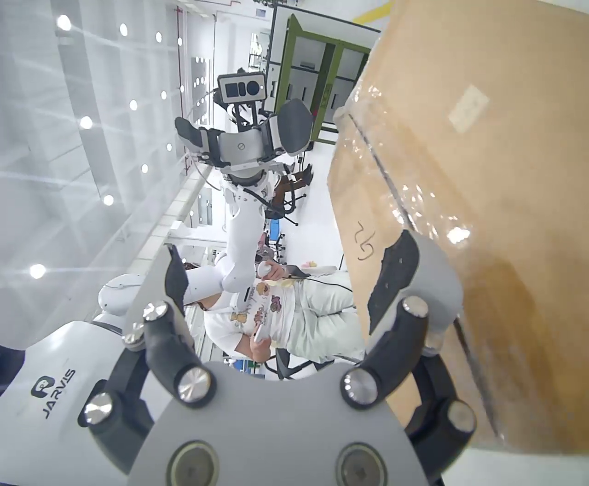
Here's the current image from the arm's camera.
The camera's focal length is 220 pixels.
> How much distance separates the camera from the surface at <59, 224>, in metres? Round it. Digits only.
3.6
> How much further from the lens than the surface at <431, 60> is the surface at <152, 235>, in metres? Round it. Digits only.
5.4
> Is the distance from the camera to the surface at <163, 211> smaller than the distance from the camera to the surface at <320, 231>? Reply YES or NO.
NO
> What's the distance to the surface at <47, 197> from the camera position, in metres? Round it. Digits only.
3.4
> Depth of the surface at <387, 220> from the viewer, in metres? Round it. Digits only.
0.2
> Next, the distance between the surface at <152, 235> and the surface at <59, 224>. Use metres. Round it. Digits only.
2.0
